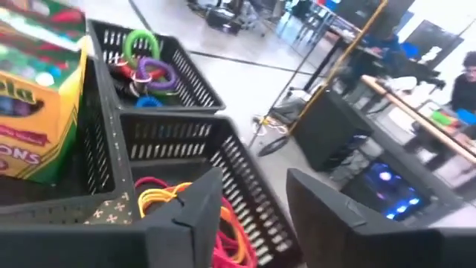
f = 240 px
Operator: What's the camera's distance to the box near (42, 68)?
Robot: 119 mm.
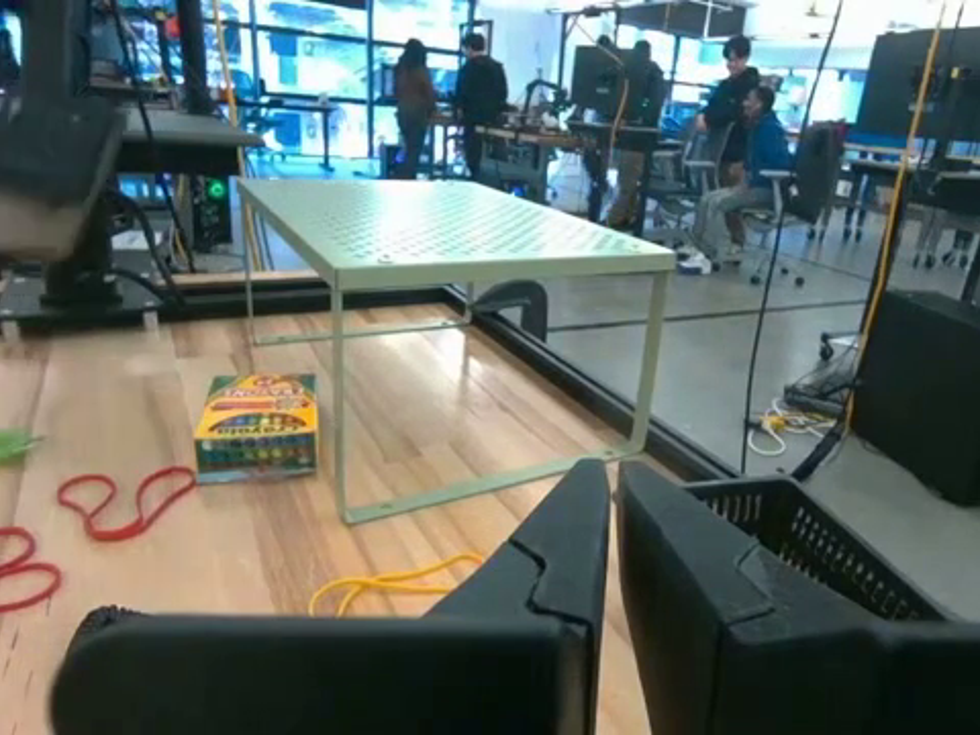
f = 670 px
Operator: What's the camera's distance to the box near (258, 429)?
Robot: 428 mm.
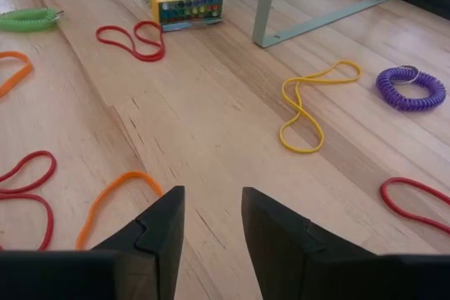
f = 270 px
Operator: What's the camera's distance to the purple coil near (405, 104)?
Robot: 216 mm.
